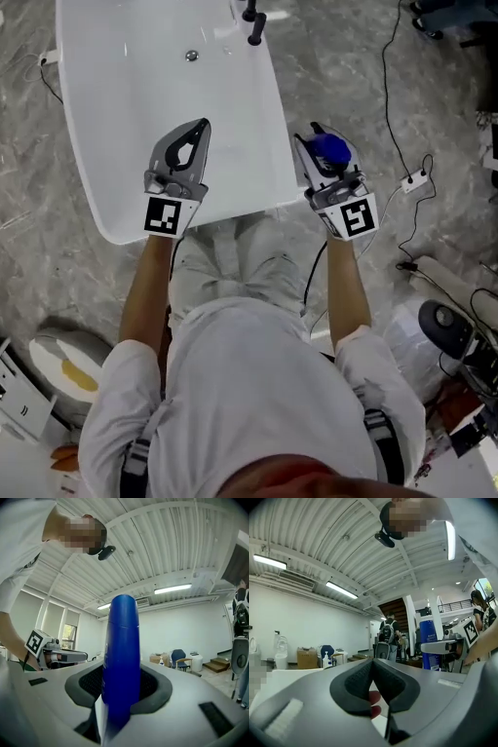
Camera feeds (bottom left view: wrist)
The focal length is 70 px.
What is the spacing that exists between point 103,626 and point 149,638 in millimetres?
2942

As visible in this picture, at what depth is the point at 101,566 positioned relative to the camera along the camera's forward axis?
1.59 metres

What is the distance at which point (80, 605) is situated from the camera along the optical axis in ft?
10.49

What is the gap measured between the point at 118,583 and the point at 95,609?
90.16 inches

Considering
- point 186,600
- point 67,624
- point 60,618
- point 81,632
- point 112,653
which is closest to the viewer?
point 112,653

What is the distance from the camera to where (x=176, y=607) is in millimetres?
2796

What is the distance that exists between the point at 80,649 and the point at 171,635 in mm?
4274

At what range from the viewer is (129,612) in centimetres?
7.6

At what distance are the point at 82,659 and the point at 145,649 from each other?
3284mm

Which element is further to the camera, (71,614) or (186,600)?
(71,614)

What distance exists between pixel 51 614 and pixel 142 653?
167.77 inches

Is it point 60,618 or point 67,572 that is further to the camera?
point 60,618

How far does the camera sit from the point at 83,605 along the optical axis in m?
3.38

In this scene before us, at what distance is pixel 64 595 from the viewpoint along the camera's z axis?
2.47 m

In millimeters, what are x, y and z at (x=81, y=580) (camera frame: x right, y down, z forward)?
(-1350, -1360, 1951)

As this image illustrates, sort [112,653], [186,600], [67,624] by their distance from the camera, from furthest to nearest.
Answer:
1. [67,624]
2. [186,600]
3. [112,653]

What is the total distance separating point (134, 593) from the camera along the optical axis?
2720mm

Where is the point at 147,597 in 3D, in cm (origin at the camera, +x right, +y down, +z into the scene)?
(88.5, -95.2, 273.5)

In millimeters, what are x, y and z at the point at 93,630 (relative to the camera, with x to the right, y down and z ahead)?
(-1816, 448, 4099)

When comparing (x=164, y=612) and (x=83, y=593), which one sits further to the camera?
(x=164, y=612)

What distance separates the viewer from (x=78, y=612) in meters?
3.44

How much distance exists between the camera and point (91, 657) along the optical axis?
12.023ft

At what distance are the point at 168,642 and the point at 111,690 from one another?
336.2 centimetres
